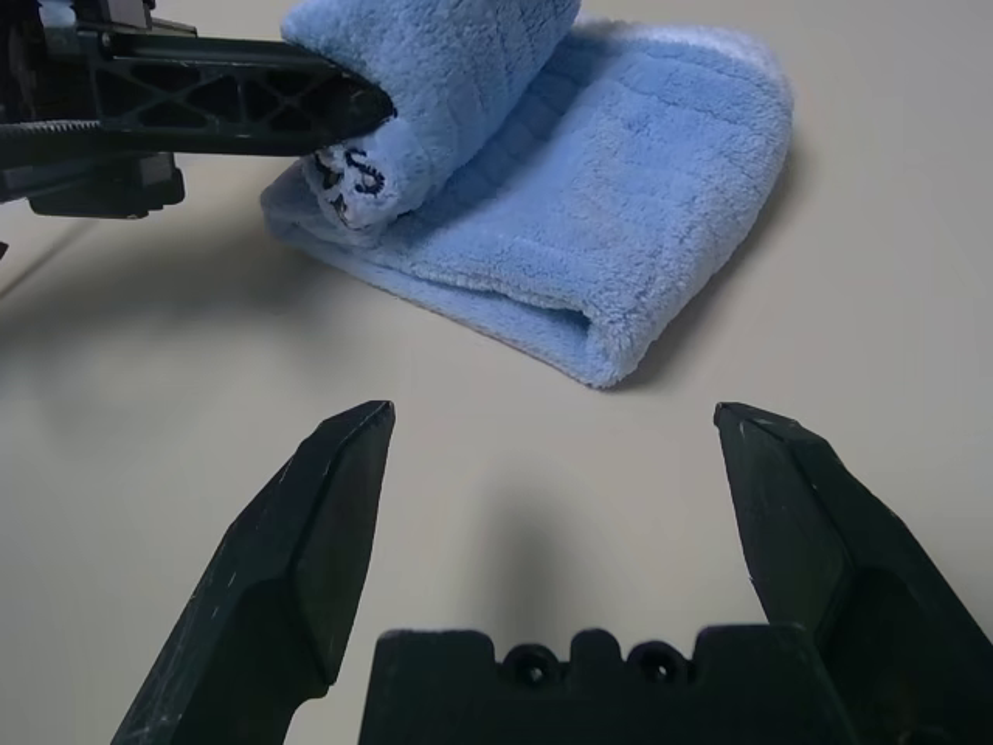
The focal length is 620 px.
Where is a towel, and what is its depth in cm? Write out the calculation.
Position in the image: (563, 177)
Endpoints: (335, 147), (751, 225)
Size in the image = √((751 - 335)² + (225 - 147)²) = 423 px
Physical size ≈ 13.3 cm
Depth = focal length × physical size / size in the image = 620 × 13.3 / 423 = 19.5 cm
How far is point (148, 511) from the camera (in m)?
0.197
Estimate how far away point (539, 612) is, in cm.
15.5
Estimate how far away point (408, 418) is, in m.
0.198
